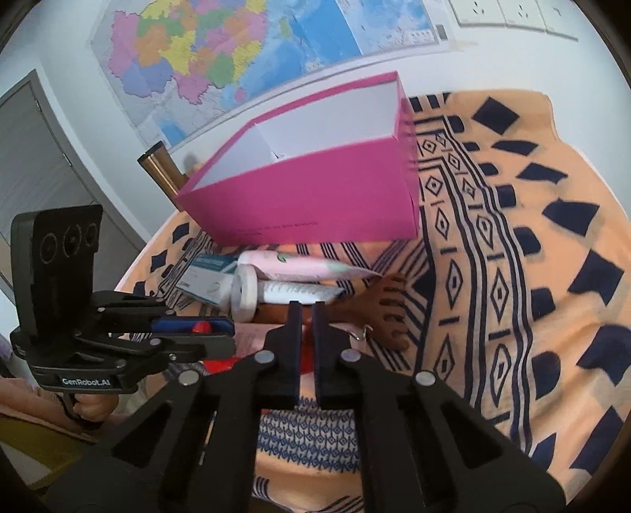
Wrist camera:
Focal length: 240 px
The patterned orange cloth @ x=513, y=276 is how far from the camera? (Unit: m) roughly 0.136 metres
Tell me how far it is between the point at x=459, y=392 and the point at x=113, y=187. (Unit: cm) roughly 165.1 centimetres
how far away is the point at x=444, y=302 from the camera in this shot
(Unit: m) roughly 0.156 metres
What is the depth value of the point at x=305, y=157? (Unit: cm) roughly 17.9 centimetres
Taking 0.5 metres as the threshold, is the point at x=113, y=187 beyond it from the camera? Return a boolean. true
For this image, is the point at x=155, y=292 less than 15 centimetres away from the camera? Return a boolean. false
